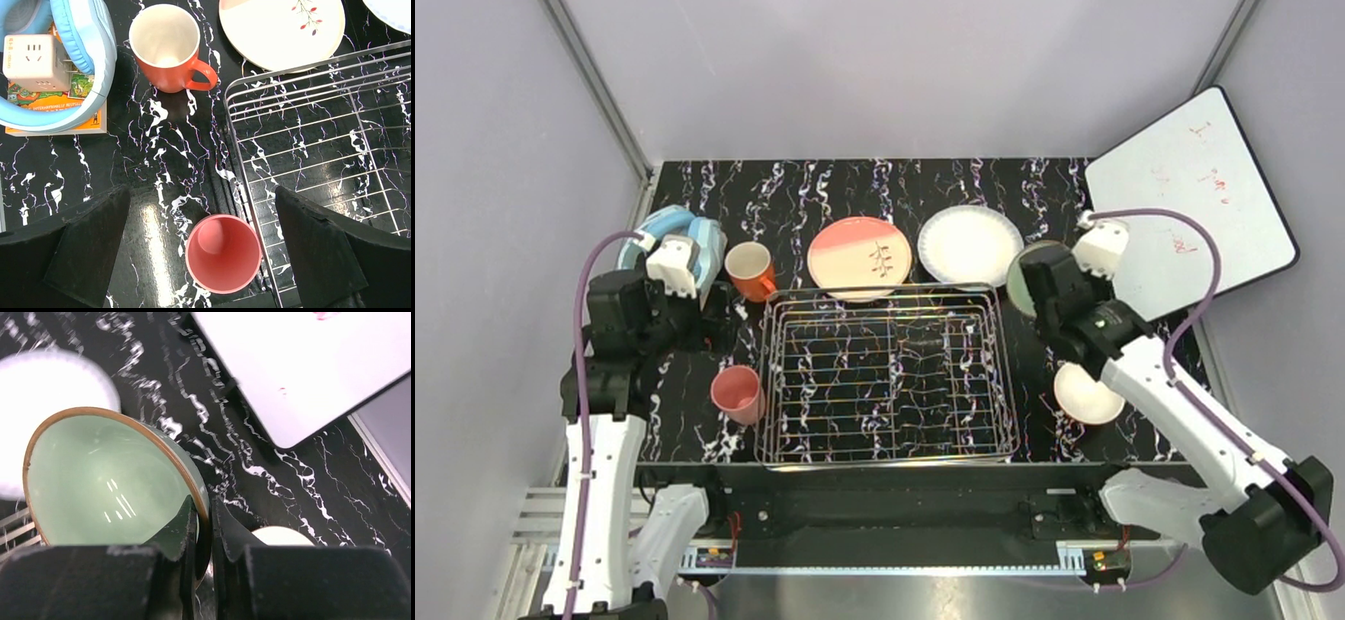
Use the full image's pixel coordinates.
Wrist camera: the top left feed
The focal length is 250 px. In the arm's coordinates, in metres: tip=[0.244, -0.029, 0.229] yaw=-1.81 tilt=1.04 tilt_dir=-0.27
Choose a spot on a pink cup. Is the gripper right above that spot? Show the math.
Pink cup: pixel (223, 254)
Going straight down, the gripper lands at: (195, 194)
Error right in the picture ≈ 0.040 m
Error up in the picture ≈ -0.079 m
Picture right, in the arm's axes = (cos(yaw), sin(yaw)) = (cos(-1.81), sin(-1.81)) = (-0.237, -0.972)
Picture up, in the arm's axes = (-sin(yaw), cos(yaw)) = (0.972, -0.237)
Move = error right × picture right + error up × picture up = 0.040 × (-0.237, -0.972) + (-0.079) × (0.972, -0.237) = (-0.086, -0.020) m
New position = tip + move = (0.244, -0.029) + (-0.086, -0.020) = (0.158, -0.049) m
Distance to move = √((-0.086)² + (-0.020)²) = 0.088 m
Lined up (within 0.02 m)? 0.088 ≥ 0.02, so no
